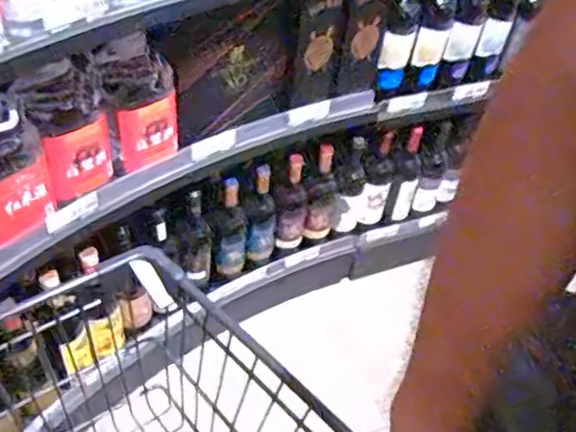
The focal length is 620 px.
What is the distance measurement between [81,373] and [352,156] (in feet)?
2.21

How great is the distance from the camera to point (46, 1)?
71.2 cm

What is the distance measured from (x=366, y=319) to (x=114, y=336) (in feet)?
2.13

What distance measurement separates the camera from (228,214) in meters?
1.19

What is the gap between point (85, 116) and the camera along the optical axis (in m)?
0.87

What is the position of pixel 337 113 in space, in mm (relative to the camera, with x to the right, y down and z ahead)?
(94, -197, 1189)

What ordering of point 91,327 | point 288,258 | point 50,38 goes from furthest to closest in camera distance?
point 288,258 > point 91,327 > point 50,38

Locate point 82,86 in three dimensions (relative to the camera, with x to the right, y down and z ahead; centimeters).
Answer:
(-27.9, -17.6, 82.6)

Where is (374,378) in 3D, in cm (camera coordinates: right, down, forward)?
(20.9, 39.3, 149.8)

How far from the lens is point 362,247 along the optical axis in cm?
145.1

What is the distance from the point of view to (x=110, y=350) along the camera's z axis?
1.10 metres

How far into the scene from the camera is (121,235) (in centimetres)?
104.4

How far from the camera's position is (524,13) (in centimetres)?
121.8

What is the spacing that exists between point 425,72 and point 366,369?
2.353ft

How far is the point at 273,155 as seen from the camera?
1.17 m

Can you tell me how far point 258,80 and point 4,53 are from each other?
1.478 ft

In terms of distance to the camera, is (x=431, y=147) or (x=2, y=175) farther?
(x=431, y=147)

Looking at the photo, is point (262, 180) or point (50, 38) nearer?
point (50, 38)

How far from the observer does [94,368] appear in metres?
1.08

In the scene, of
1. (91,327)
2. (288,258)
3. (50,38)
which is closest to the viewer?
(50,38)

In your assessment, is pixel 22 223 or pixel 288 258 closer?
pixel 22 223

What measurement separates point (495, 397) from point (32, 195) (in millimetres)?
677

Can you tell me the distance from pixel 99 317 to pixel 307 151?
50.1cm
